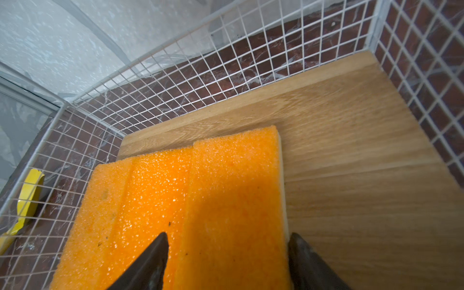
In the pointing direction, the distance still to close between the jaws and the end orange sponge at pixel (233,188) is 1.0 in.
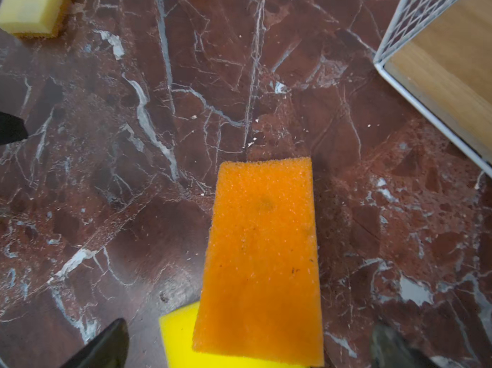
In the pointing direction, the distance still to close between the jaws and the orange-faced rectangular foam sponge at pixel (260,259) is 2.0 in.
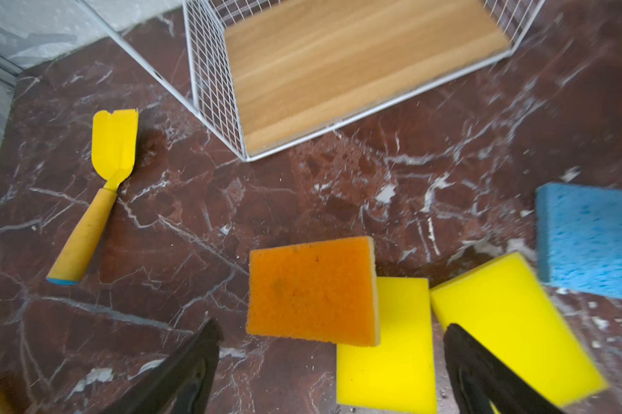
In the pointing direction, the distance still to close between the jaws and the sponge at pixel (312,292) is 2.9 in.
